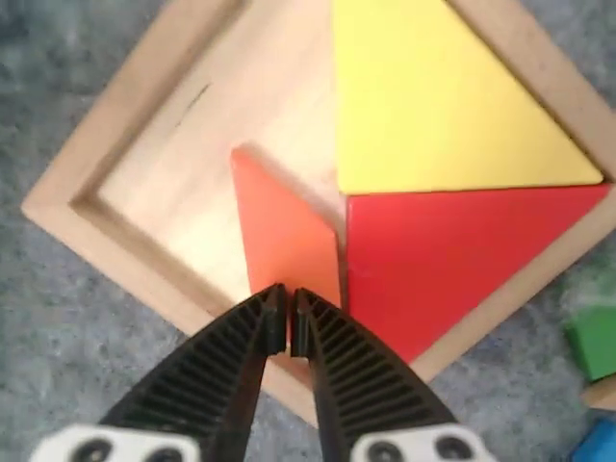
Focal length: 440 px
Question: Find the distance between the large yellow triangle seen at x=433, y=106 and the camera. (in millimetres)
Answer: 110 millimetres

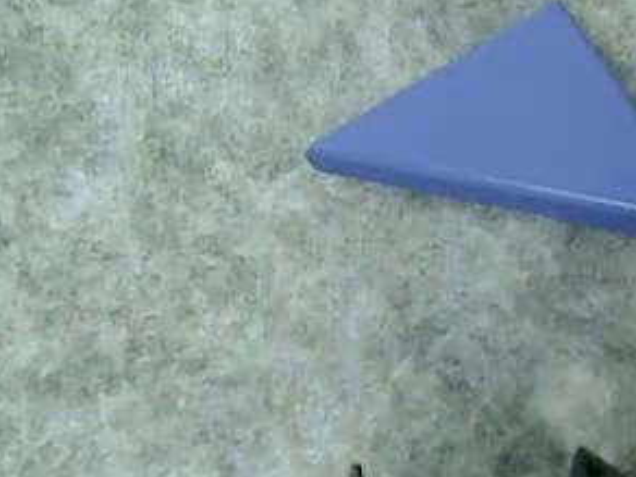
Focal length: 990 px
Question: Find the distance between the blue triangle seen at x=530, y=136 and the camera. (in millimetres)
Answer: 160 millimetres

